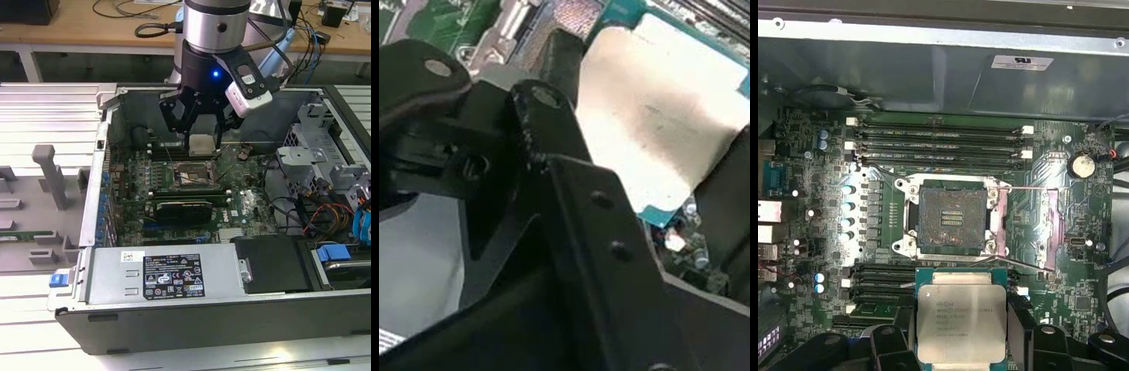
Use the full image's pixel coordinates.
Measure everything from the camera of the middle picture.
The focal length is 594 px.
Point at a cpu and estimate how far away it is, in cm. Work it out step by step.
Location: (662, 112)
Endpoints: (581, 63), (720, 156)
Apparent size = sqrt((720 - 581)^2 + (156 - 63)^2) = 167 px
Actual size: about 4.2 cm
Distance from the camera = focal length * actual size / apparent size = 594 * 4.2 / 167 = 14.9 cm
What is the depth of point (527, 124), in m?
0.100
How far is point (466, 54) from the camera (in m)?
0.273
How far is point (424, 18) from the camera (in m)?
0.264
